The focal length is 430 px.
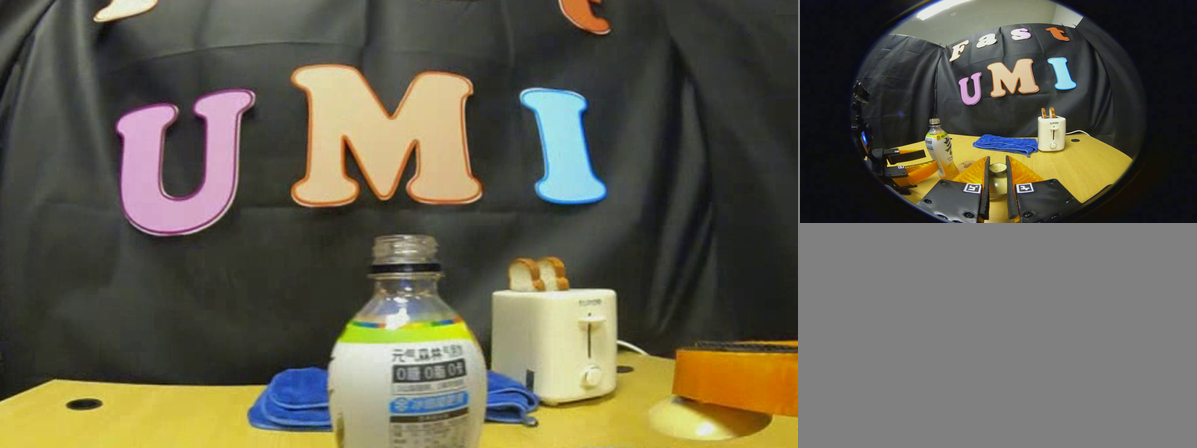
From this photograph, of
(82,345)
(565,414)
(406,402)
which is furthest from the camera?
(82,345)

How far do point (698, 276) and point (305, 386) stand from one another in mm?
955

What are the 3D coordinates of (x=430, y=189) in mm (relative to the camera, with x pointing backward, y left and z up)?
(-739, -54, 71)

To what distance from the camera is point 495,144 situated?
2.601ft

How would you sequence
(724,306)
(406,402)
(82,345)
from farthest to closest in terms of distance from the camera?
(724,306), (82,345), (406,402)

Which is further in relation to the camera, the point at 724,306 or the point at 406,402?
the point at 724,306

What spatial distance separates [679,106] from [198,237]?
1.142 meters

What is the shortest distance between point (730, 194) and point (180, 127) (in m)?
1.123

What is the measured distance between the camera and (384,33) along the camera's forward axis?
786 millimetres

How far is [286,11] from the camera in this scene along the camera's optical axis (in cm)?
75.4

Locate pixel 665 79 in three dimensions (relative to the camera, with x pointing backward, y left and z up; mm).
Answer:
(-878, -676, 455)

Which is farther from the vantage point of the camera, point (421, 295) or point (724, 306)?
point (724, 306)

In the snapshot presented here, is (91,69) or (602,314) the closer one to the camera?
(602,314)

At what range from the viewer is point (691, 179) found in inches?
33.84

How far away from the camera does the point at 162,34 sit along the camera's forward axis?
691mm

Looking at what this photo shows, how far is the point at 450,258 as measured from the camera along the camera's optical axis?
2.396ft

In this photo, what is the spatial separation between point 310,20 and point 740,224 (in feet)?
3.345

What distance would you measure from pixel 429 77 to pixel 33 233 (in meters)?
0.806

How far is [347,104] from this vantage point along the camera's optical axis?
0.733 metres

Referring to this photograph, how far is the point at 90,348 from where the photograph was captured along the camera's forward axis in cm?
56.1

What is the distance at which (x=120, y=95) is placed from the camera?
65.4 centimetres

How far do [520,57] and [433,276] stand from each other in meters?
0.868

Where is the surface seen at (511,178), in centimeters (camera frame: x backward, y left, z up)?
(-78.8, -21.3, 10.3)
